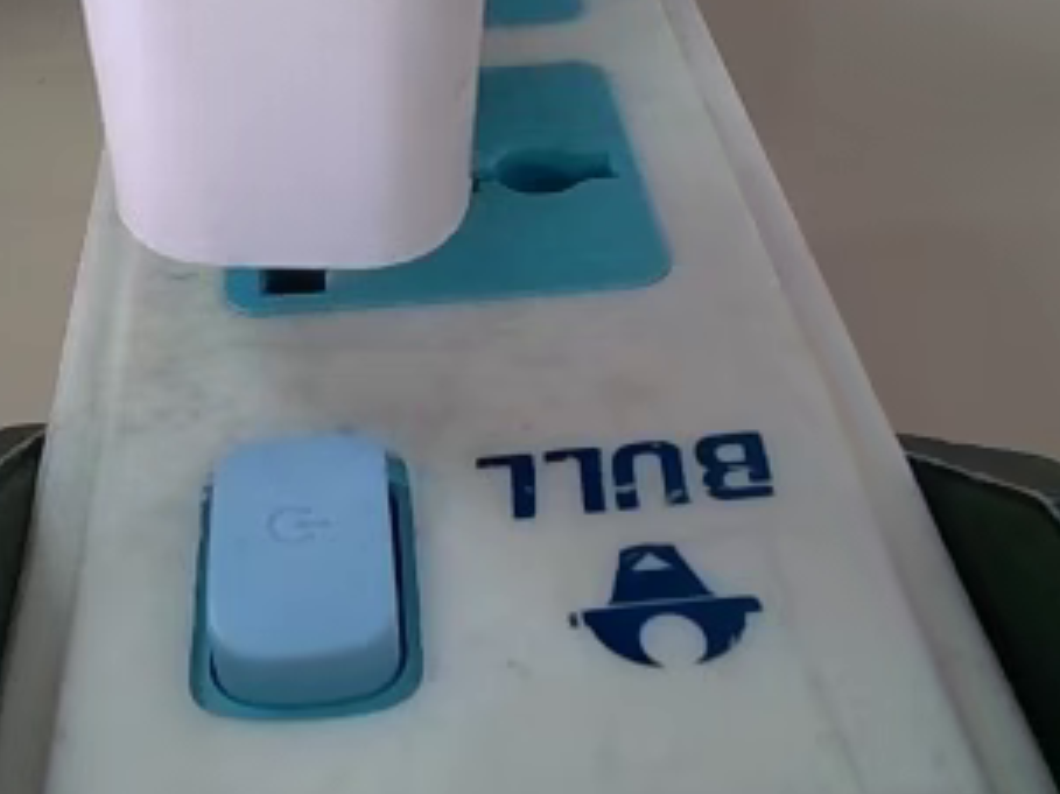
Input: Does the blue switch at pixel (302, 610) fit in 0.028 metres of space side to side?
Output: yes
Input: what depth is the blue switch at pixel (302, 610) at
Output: 76 millimetres, roughly.
